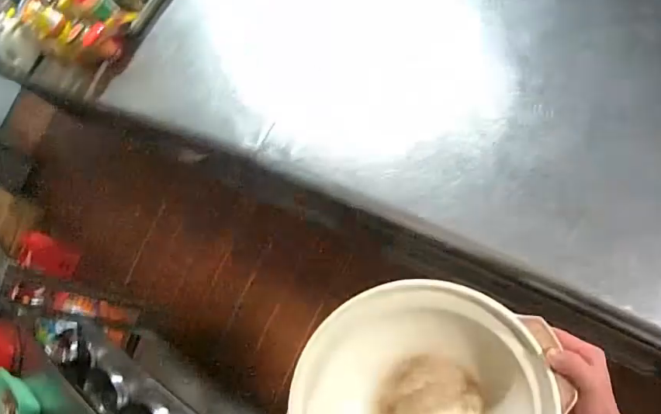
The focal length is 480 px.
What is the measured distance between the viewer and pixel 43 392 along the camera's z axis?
0.896m

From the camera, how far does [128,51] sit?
1134mm

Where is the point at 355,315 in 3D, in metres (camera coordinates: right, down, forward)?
(0.024, 0.108, 0.471)

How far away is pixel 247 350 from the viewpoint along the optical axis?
1507 mm

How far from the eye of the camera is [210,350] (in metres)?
1.530

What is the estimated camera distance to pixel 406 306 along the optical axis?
469 mm

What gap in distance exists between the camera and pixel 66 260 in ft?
5.844

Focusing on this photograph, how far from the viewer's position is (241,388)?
1453mm

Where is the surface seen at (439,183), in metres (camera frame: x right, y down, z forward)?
(0.159, -0.035, 0.691)

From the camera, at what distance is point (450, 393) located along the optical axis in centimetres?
47.5

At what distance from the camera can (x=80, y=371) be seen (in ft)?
3.986

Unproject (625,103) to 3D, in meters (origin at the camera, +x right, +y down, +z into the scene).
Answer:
(0.422, -0.173, 0.602)
